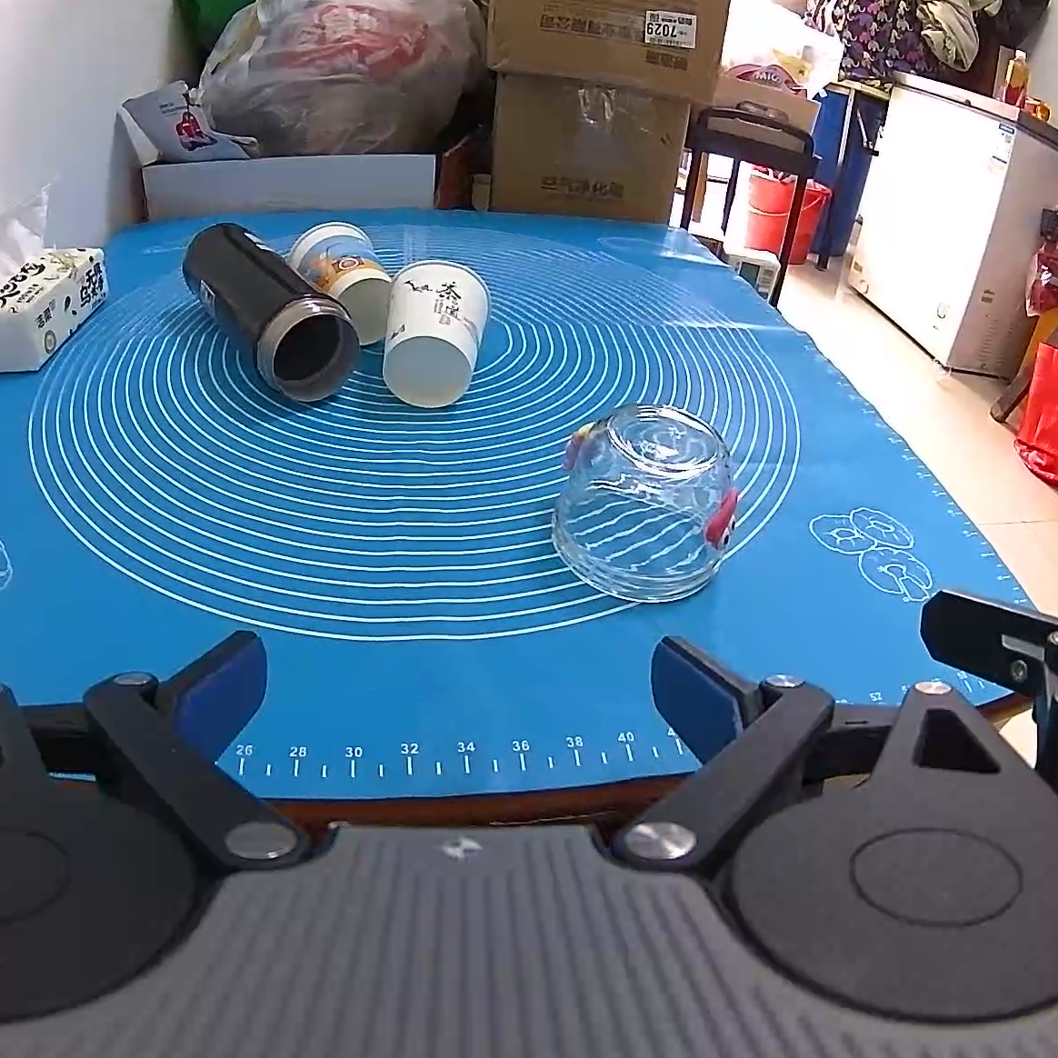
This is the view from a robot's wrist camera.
Q1. Does a tool sliding straight from the white paper cup located at <440, 300> to the tissue pack located at <15, 329> move toward the image's left edge?
A1. yes

Q2. Sweeping your gaze from the left side of the picture, which of the tissue pack located at <15, 329> or the white paper cup located at <440, 300> would you notice earlier?
A2. the tissue pack

